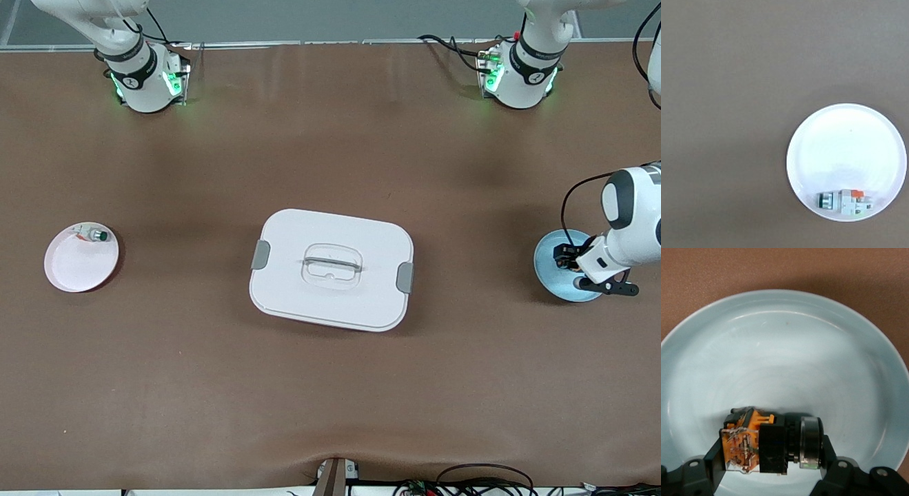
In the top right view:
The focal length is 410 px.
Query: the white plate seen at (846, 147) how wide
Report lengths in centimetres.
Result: 18.7 centimetres
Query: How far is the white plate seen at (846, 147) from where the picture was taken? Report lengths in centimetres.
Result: 64.0 centimetres
